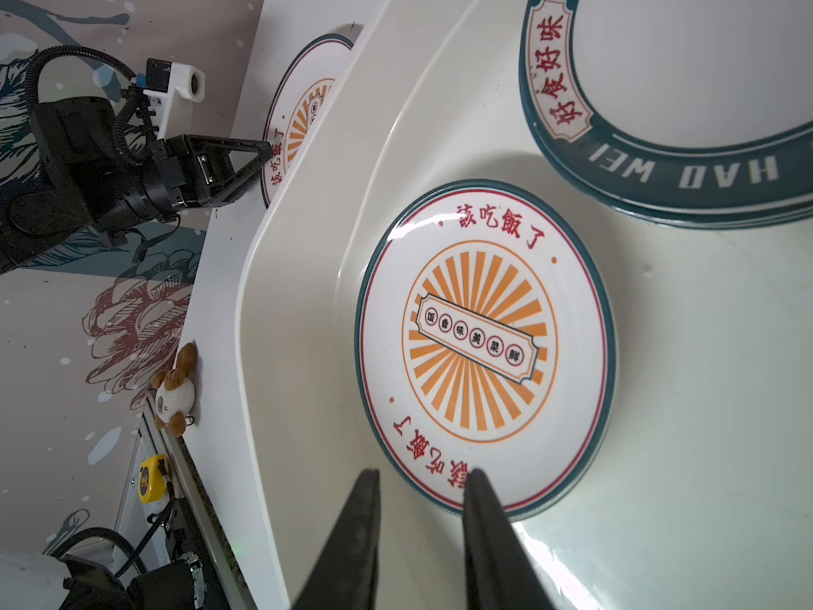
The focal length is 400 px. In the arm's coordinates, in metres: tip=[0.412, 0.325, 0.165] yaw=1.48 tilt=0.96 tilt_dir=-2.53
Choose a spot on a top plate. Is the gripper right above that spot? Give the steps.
Top plate: at (754, 65)
Where the gripper would land: (595, 422)
Error right in the image ≈ 0.074 m
Error up in the image ≈ 0.132 m
Image right, in the arm's axes = (cos(yaw), sin(yaw)) = (cos(1.48), sin(1.48)) = (0.091, 0.996)
Image up, in the arm's axes = (-sin(yaw), cos(yaw)) = (-0.996, 0.091)
Move = error right × image right + error up × image up = 0.074 × (0.091, 0.996) + 0.132 × (-0.996, 0.091) = (-0.125, 0.086) m
Target = tip + move = (0.412, 0.325) + (-0.125, 0.086) = (0.287, 0.411) m
Length of the move = √((-0.125)² + 0.086²) = 0.152 m
Lined up (within 0.02 m)? 0.152 ≥ 0.02, so no
